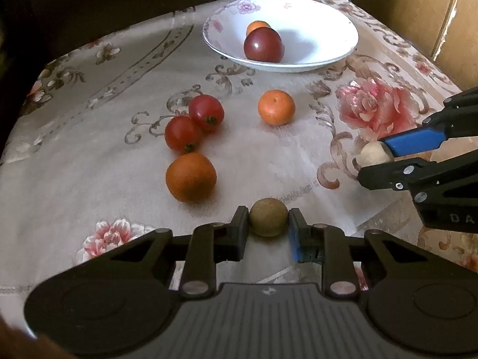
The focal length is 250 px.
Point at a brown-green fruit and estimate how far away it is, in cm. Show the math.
Location: (268, 216)
Endpoints: (268, 197), (268, 239)
Apparent size = 239 - 197 = 42 px
Physical size ≈ 2.5 cm
Distance = focal length × physical size / apparent size = 250 × 2.5 / 42 = 14.9 cm
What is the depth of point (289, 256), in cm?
14.6
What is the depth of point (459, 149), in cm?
19.3
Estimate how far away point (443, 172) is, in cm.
10.1
